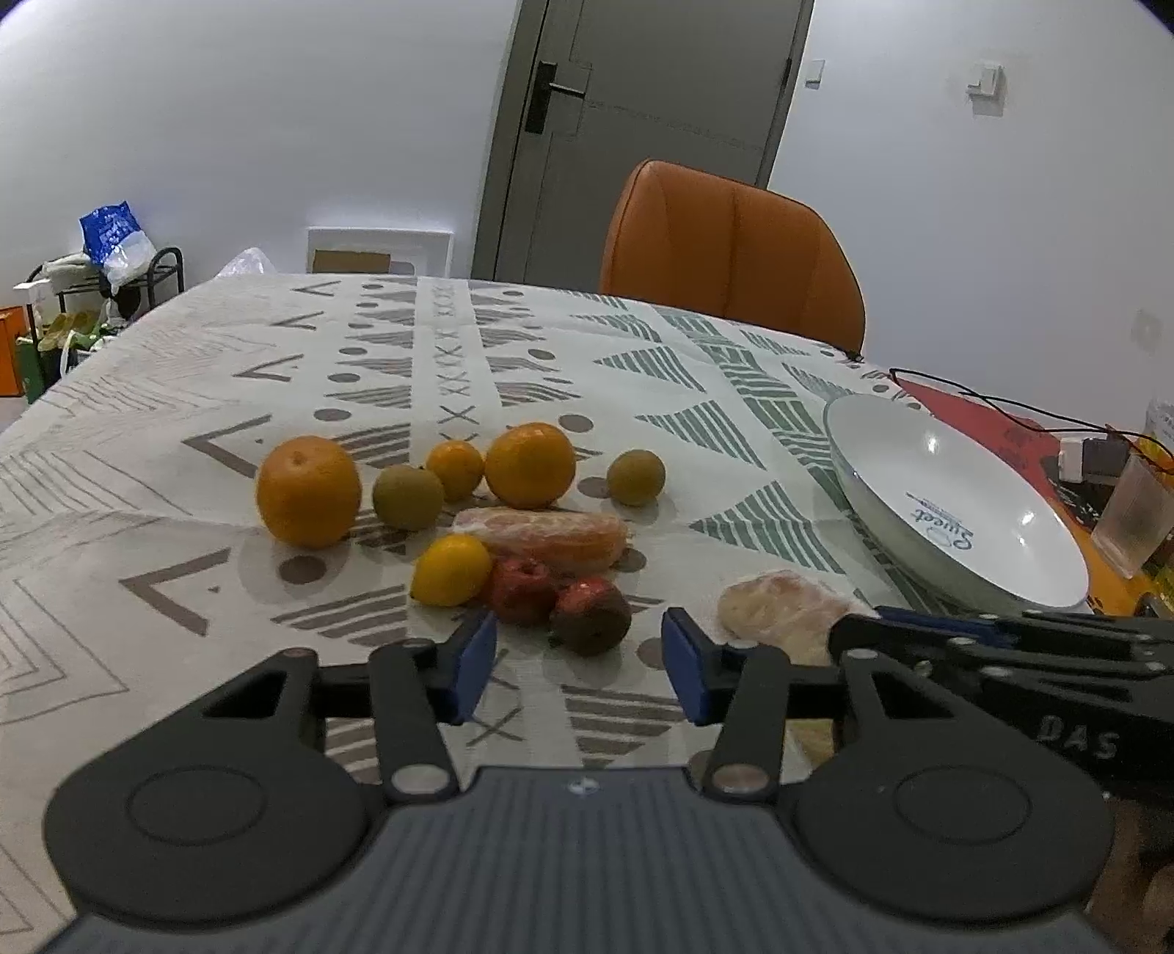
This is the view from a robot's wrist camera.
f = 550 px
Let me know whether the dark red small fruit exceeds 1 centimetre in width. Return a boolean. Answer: true
